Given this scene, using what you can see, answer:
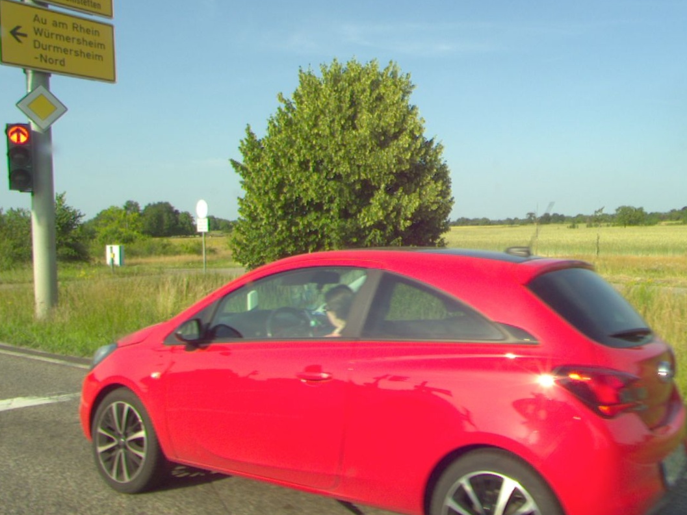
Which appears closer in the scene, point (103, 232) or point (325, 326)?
point (325, 326)

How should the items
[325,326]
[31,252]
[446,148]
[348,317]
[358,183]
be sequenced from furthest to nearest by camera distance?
1. [31,252]
2. [446,148]
3. [358,183]
4. [325,326]
5. [348,317]

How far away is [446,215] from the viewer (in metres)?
20.8

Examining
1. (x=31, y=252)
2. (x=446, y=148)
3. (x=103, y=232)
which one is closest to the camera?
(x=446, y=148)

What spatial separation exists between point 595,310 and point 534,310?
306mm

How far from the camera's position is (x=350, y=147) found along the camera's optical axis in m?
18.7

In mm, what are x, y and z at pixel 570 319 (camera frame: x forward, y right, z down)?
(2610, 962, 259)

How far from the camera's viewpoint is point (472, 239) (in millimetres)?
72166

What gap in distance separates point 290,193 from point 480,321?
1658 cm

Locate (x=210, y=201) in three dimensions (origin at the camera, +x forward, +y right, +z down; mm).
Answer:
(22908, -4468, -1858)

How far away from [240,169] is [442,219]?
647cm

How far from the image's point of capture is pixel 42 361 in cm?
900

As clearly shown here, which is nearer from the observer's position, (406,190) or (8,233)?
(406,190)

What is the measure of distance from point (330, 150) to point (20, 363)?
11.1m

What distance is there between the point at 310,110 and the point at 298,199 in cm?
260

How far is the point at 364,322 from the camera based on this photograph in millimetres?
3127

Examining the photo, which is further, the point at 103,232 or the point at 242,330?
the point at 103,232

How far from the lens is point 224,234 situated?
234 ft

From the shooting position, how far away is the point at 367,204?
64.5 ft

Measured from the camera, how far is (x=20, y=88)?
39.8 ft

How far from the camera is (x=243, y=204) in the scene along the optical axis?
1942 centimetres

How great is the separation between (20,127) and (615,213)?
115ft

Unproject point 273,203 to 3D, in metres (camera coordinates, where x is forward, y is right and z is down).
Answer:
(19.41, -2.00, -1.54)
